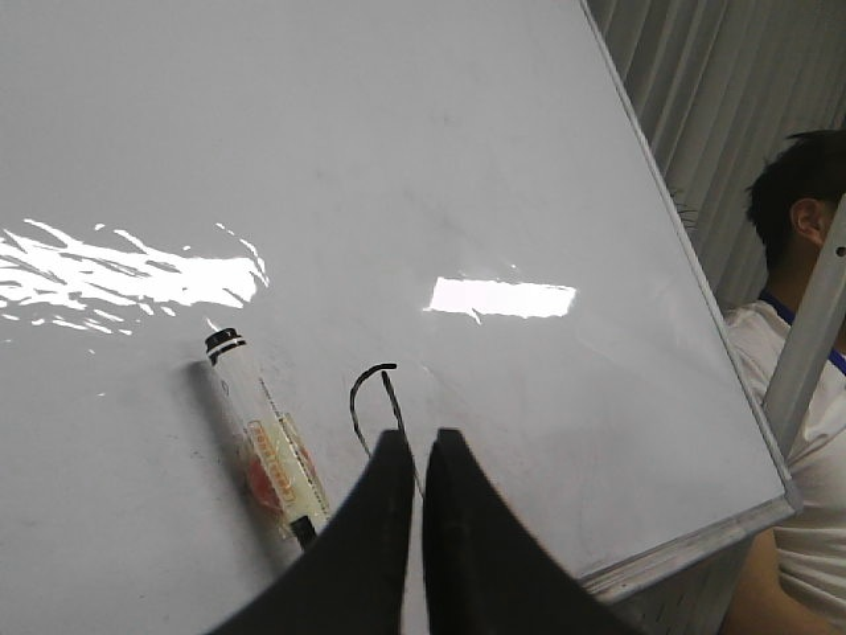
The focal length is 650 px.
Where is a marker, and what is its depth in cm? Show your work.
Location: (271, 433)
Endpoints: (251, 444), (292, 424)
Span in the image = sqrt((292 - 251)^2 + (444 - 424)^2) = 46 px
Real span ≈ 1.8 cm
Distance from the camera = focal length * real span / span in the image = 650 * 1.8 / 46 = 25.4 cm
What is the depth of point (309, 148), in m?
0.376
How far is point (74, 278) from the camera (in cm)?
25.9
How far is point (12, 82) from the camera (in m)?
0.273
